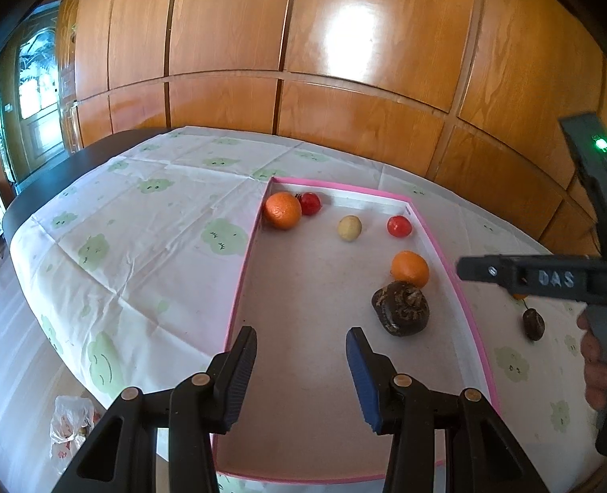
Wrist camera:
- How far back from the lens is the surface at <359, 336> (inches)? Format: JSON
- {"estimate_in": 4.1}
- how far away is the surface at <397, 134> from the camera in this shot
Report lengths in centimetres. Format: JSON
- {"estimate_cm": 46.2}
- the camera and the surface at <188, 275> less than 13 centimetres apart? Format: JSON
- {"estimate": false}
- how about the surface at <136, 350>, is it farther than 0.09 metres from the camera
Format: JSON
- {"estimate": true}
